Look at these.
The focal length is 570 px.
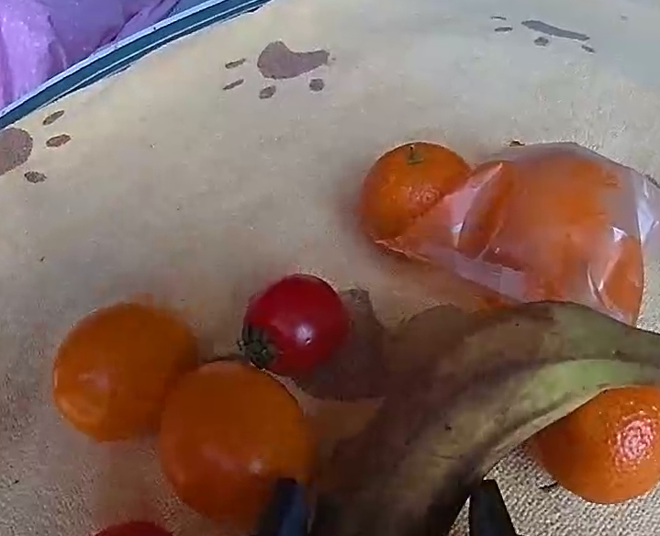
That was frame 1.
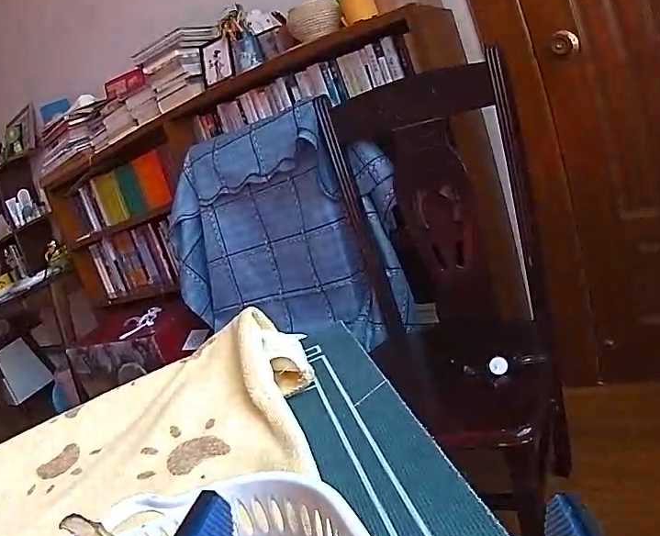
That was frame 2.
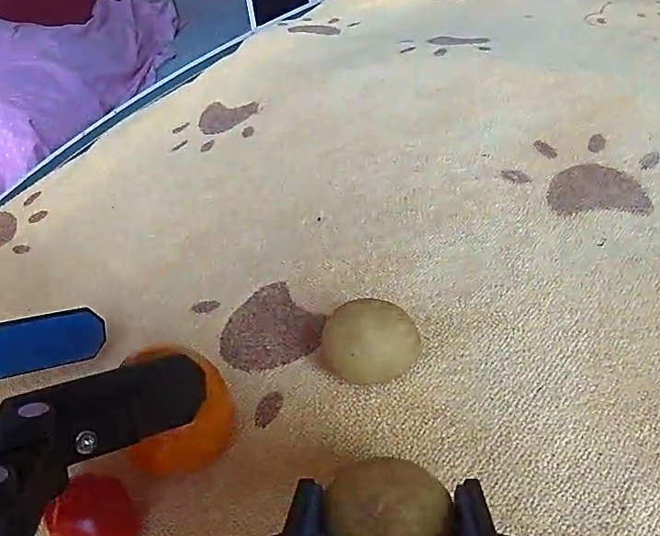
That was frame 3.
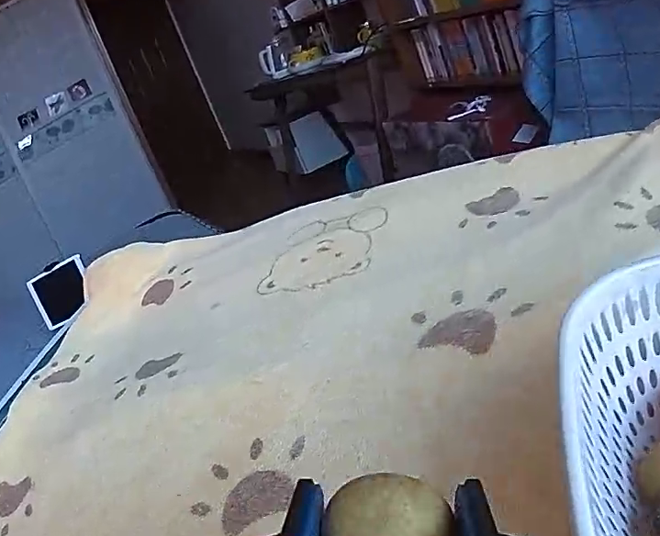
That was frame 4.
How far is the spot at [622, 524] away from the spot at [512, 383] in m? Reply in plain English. About 0.121m, straight-line.
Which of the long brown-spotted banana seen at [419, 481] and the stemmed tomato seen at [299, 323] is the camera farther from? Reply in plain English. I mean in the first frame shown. That would be the stemmed tomato.
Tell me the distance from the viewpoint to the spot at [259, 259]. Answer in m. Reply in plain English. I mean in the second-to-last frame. Estimated at 0.235m.
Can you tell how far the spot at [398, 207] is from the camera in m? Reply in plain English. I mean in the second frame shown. Maybe 1.184m.
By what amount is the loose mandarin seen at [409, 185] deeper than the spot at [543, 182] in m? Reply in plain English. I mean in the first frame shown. Depth difference is 0.028m.
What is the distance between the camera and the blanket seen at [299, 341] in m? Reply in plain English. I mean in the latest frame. It's 0.375m away.
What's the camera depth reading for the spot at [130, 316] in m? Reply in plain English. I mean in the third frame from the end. It's about 1.893m away.
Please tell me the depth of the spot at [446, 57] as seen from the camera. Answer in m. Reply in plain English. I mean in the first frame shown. Estimated at 0.289m.
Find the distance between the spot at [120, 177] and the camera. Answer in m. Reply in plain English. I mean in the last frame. 3.742m or so.
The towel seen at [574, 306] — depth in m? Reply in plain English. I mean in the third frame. 0.175m.
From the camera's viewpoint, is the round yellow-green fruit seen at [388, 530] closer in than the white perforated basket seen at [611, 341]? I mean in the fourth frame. Yes
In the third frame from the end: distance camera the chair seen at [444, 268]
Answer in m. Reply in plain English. Close to 1.185m.
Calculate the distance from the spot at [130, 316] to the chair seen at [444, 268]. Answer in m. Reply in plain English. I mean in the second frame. Best guess: 1.188m.
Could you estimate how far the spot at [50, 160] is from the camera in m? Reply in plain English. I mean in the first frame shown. 0.272m or so.
